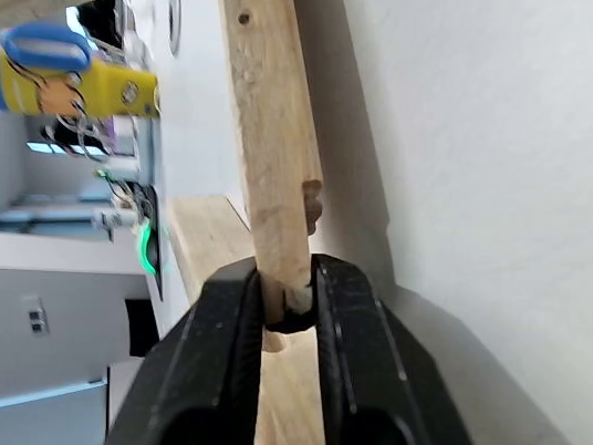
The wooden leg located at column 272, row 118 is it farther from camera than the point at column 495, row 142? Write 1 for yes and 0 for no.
1

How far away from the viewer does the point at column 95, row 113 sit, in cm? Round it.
About 51 cm.

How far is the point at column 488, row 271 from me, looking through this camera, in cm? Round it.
About 7 cm.

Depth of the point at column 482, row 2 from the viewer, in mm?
About 72 mm.

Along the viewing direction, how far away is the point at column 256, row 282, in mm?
About 83 mm.

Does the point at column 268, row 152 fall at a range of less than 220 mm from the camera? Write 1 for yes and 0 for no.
1

